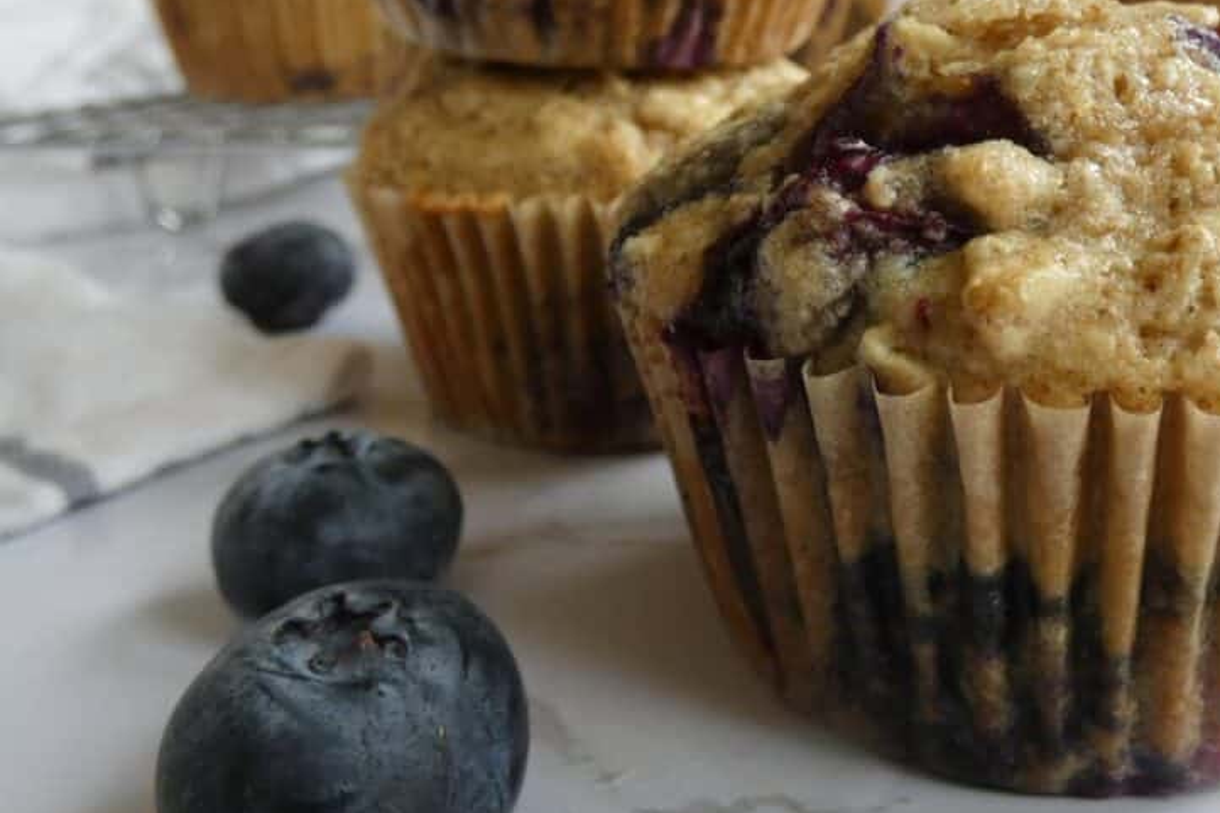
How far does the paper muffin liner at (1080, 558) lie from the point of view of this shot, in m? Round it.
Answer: roughly 0.17 m
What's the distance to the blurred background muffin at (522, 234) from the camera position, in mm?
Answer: roughly 244 mm
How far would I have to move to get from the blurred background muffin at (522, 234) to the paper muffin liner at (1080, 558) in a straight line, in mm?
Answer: roughly 93 mm
